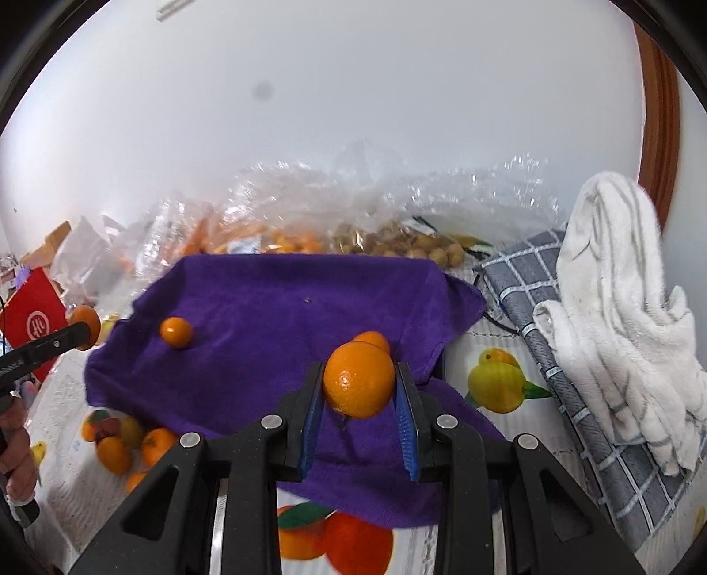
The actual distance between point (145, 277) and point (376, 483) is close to 43.0 centimeters.
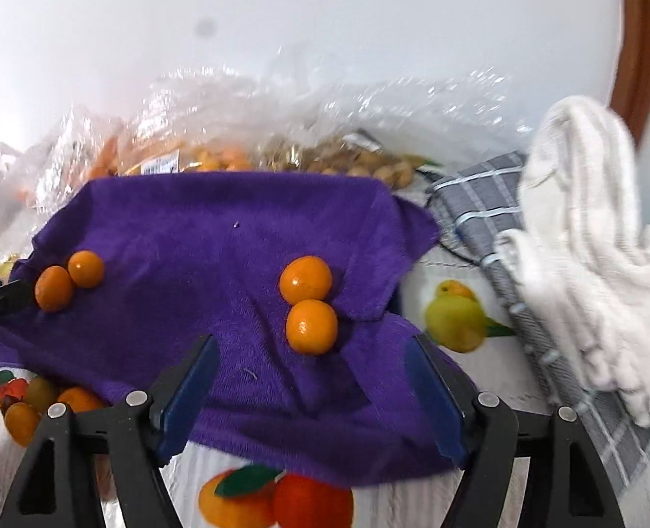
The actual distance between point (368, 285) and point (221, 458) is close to 14.0 centimeters.
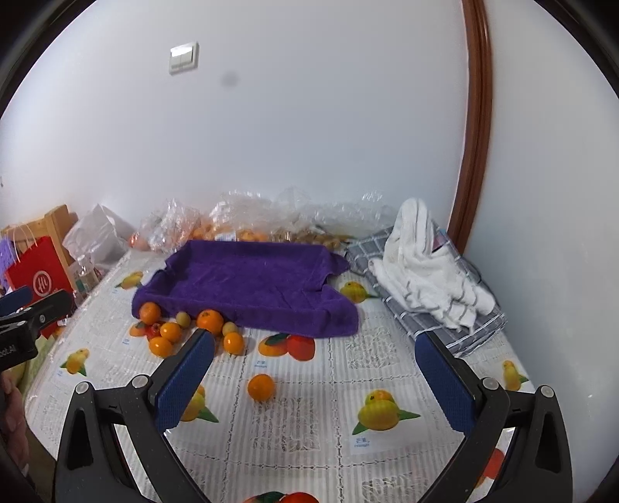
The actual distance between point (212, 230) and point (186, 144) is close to 26.2 centimeters.
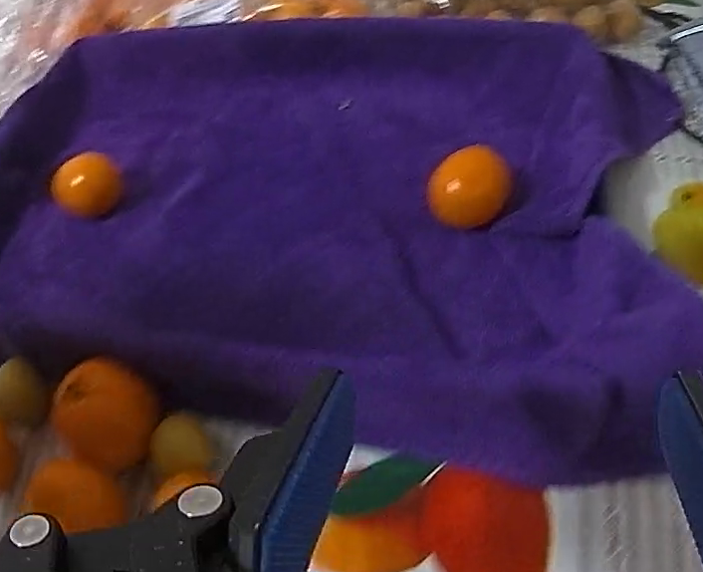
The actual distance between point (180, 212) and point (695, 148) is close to 26.0 centimeters.
